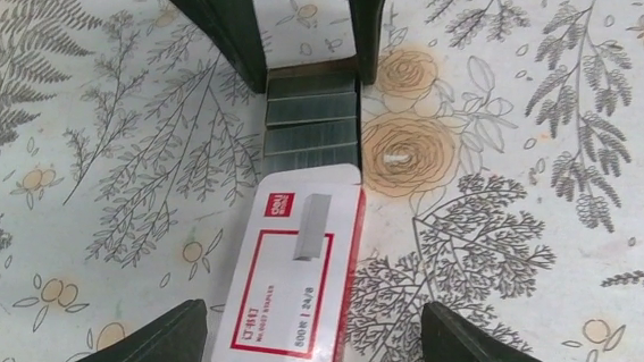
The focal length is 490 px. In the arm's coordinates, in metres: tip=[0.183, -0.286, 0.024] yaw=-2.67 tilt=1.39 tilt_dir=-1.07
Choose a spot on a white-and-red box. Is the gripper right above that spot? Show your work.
White-and-red box: at (282, 334)
Where the gripper would land: (317, 312)
Error right in the image ≈ -0.011 m
Error up in the image ≈ -0.007 m
Image right, in the arm's axes = (cos(yaw), sin(yaw)) = (cos(-2.67), sin(-2.67)) = (-0.891, -0.454)
Image up, in the arm's axes = (-sin(yaw), cos(yaw)) = (0.454, -0.891)
Move = error right × image right + error up × image up = -0.011 × (-0.891, -0.454) + (-0.007) × (0.454, -0.891) = (0.007, 0.011) m
Goal = tip + move = (0.183, -0.286) + (0.007, 0.011) = (0.190, -0.275) m
Length of the move = √(0.007² + 0.011²) = 0.013 m
Lined up (within 0.02 m)? 0.013 < 0.02, so yes
